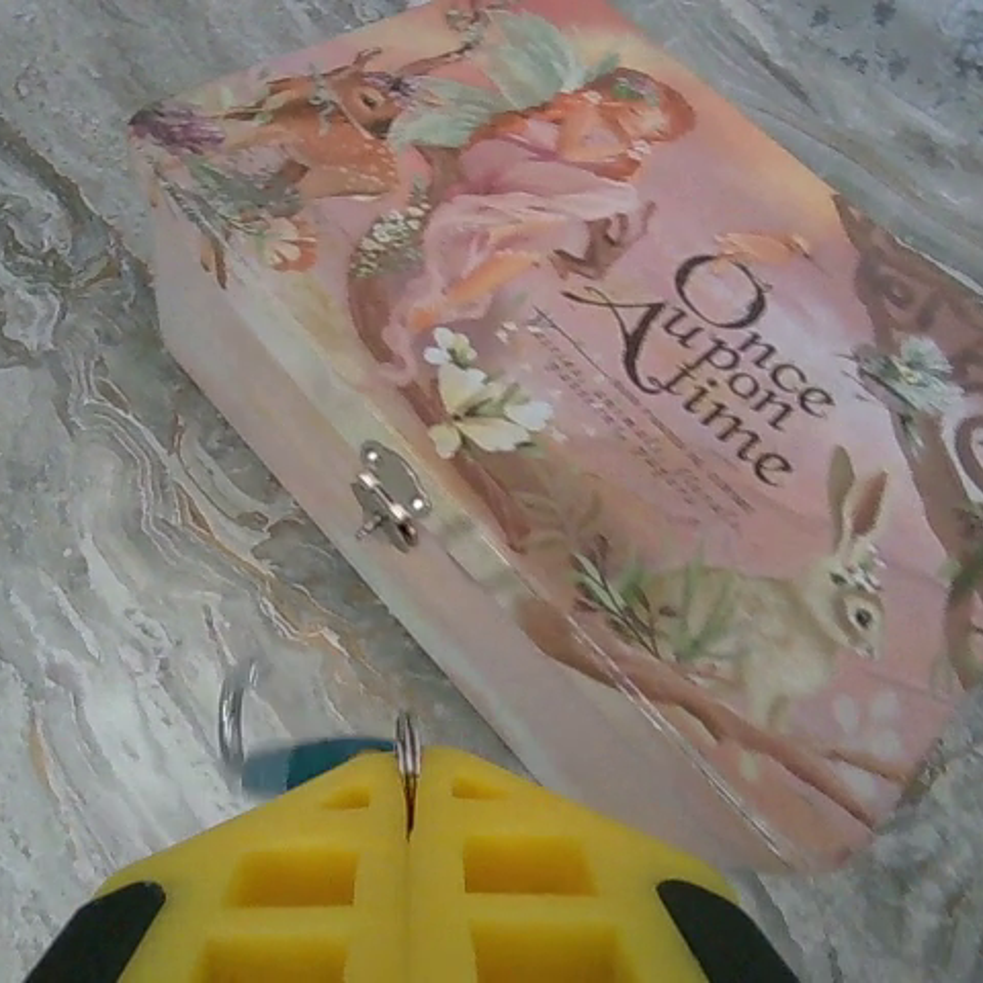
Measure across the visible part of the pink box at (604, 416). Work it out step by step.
Real size ≈ 24.2 cm
Edges: (194, 92), (959, 696)
Size in pixels = sqrt((959 - 194)^2 + (696 - 92)^2) = 975 px
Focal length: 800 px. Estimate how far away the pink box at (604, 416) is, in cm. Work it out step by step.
Depth = focal length * real size / size in pixels = 800 * 24.2 / 975 = 19.9 cm
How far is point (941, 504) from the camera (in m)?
0.203
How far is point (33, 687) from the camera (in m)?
0.224
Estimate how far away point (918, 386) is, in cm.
22.1
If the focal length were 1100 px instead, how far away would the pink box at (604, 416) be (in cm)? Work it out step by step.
Depth = focal length * real size / size in pixels = 1100 * 24.2 / 975 = 27.3 cm
